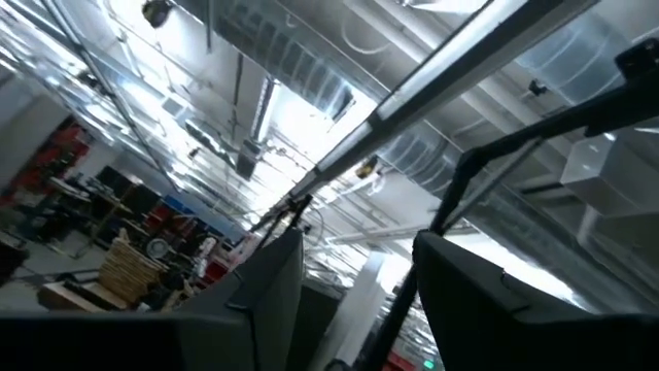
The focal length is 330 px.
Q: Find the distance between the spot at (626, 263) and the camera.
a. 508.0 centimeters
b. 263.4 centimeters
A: b
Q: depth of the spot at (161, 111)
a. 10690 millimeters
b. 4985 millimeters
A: b
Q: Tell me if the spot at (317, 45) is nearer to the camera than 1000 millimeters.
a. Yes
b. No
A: b
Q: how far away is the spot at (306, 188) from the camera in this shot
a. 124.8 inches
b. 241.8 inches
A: a
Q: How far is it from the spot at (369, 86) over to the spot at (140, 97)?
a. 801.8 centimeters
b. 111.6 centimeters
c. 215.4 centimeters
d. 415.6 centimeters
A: d
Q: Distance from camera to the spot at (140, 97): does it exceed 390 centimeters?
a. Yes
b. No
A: a
